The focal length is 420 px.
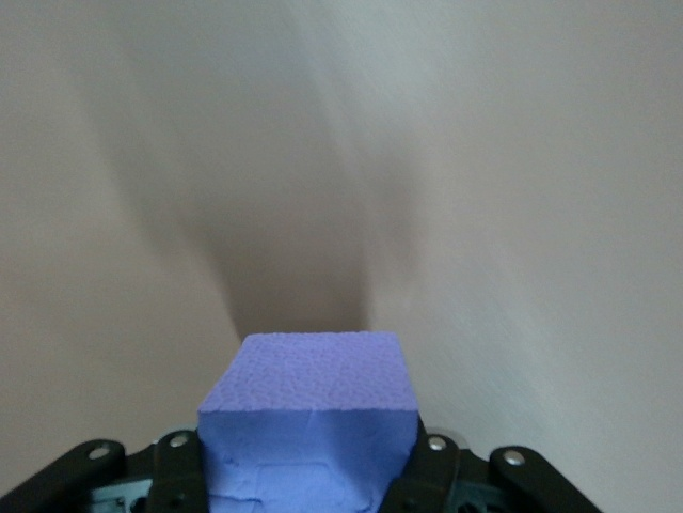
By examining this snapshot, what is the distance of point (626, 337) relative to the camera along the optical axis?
19.4 centimetres

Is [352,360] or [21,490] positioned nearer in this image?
[21,490]

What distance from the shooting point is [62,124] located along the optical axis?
0.648 feet

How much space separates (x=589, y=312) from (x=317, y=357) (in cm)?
13.3

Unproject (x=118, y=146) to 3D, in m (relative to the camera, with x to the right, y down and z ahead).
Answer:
(-0.109, -0.055, 0.197)

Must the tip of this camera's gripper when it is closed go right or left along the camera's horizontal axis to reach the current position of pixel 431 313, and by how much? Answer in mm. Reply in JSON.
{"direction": "right", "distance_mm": 52}

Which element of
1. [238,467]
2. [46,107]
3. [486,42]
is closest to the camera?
[238,467]

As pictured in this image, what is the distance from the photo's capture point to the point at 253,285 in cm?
20.7

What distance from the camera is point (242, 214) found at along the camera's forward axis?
0.653 ft

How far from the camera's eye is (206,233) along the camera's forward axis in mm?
203

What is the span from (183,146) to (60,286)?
0.340 ft

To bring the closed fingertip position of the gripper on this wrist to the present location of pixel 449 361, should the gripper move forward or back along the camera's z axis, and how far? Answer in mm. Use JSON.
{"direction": "forward", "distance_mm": 42}

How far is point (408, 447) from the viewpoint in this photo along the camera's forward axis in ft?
0.38

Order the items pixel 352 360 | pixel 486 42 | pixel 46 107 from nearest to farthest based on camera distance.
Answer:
1. pixel 352 360
2. pixel 486 42
3. pixel 46 107

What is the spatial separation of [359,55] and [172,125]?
0.09 m

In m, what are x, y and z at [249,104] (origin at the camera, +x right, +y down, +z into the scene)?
(-0.043, -0.071, 0.187)

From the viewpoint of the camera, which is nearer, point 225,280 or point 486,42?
point 486,42

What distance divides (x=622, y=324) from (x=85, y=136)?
0.27 metres

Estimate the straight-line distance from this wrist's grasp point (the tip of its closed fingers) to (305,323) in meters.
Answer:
0.06

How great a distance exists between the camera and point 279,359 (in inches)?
5.77

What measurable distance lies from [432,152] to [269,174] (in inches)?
2.97

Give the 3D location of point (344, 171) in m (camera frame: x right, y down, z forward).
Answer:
(0.000, -0.041, 0.190)

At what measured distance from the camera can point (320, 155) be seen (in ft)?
0.62

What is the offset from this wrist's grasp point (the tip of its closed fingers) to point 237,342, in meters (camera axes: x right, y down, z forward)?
(-0.046, -0.020, 0.051)

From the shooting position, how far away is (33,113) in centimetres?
19.8

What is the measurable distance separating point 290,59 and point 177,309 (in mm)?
134

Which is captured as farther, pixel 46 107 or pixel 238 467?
pixel 46 107
